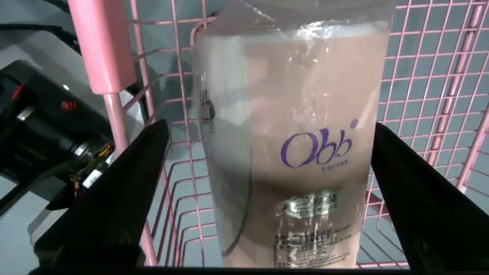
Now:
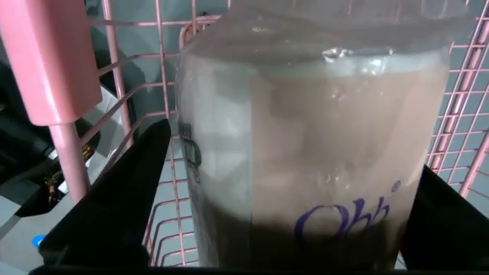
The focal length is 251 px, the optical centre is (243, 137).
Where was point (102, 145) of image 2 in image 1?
hidden
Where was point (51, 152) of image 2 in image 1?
[77, 148]
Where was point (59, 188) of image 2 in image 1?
[84, 184]
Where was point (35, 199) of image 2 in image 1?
[62, 195]
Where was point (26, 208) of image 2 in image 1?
[54, 203]
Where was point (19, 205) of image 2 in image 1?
[48, 201]
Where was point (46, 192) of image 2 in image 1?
[71, 188]
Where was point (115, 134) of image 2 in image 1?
[134, 130]
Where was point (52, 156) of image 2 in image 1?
[76, 153]
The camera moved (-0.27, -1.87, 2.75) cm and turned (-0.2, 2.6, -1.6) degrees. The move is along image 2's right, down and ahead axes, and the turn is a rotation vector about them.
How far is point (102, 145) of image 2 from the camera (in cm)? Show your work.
In image 1: hidden, so can't triangulate
Depth ≈ 57.6 cm
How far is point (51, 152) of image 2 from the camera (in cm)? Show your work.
In image 1: (77, 148)
Lens distortion: small
Without the rotation = (77, 148) rotated by (0.2, -2.6, 1.6) degrees = (60, 143)
Disparity in x = 60 - 51 = 9 px, too small to triangulate
Depth ≈ 62.1 cm
